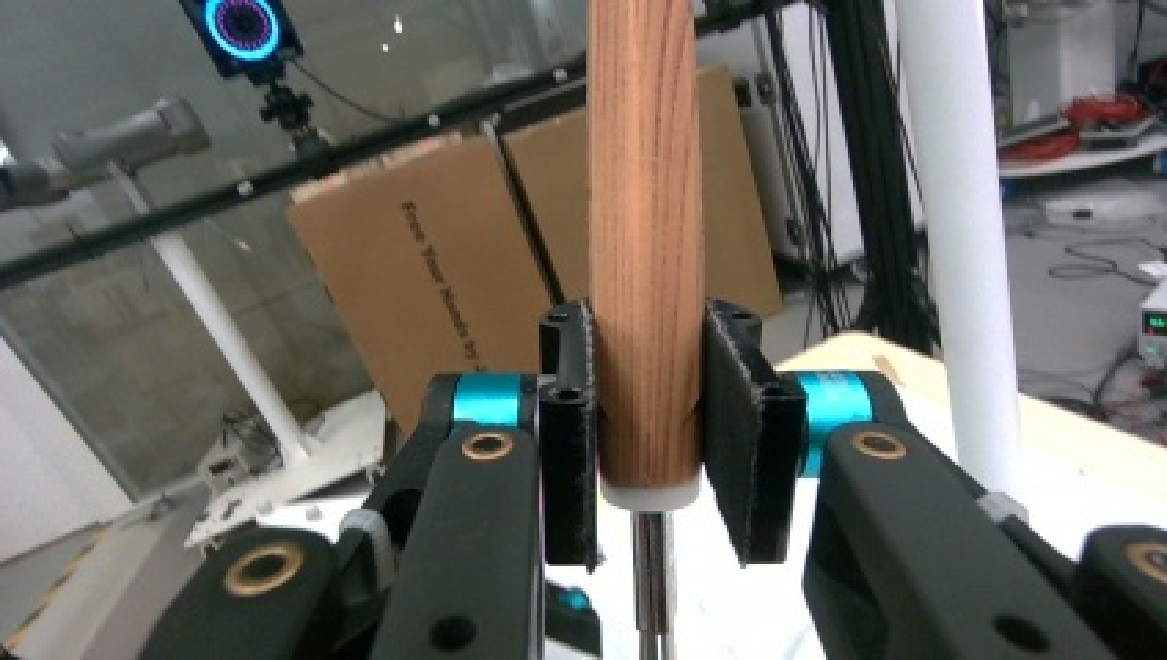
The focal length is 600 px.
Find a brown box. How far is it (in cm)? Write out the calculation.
Location: (411, 235)
Edge pixels: (345, 322), (522, 234)
Apparent size = sqrt((522 - 345)**2 + (322 - 234)**2) = 198 px
Actual size ~ 61.2 cm
Depth = focal length * actual size / apparent size = 600 * 61.2 / 198 = 185.5 cm
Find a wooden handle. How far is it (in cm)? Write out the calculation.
Location: (642, 53)
Edge pixels: (590, 248), (700, 248)
Apparent size = 700 - 590 = 110 px
Actual size ~ 1.7 cm
Depth = focal length * actual size / apparent size = 600 * 1.7 / 110 = 9.3 cm
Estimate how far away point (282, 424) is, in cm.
212.4
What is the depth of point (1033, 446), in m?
0.422
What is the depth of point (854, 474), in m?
0.063
